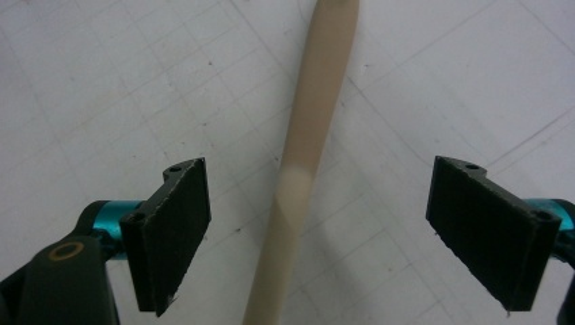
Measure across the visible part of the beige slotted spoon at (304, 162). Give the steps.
Actual size: about 1.8 cm
Endpoints: (282, 158), (318, 166)
Size in the image = sqrt((318 - 282)^2 + (166 - 158)^2) = 37 px
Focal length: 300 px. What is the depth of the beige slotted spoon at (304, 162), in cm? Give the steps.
Distance from the camera = focal length * actual size / size in the image = 300 * 1.8 / 37 = 14.6 cm
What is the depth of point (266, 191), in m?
0.144
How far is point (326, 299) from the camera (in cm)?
13.2
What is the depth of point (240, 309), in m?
0.134
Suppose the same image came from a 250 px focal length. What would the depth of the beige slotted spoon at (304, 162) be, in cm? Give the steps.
Distance from the camera = focal length * actual size / size in the image = 250 * 1.8 / 37 = 12.2 cm
